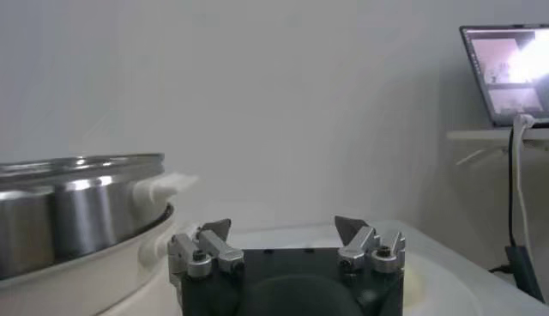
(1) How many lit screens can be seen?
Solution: There is one lit screen, at the upper right.
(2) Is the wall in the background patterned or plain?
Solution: The wall is plain, with no printed pattern on it.
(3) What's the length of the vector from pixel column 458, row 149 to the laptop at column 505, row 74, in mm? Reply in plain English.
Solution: 210 millimetres or so.
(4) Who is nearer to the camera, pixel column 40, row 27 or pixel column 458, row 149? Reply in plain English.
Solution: Pixel column 40, row 27 is closer.
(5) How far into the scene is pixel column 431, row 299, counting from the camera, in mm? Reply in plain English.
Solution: I'd say 384 millimetres.
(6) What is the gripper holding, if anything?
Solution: The gripper doesn't appear to be holding anything.
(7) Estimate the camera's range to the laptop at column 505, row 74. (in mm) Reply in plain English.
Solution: 638 millimetres or so.
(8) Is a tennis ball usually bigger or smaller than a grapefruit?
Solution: A tennis ball is usually smaller than a grapefruit.
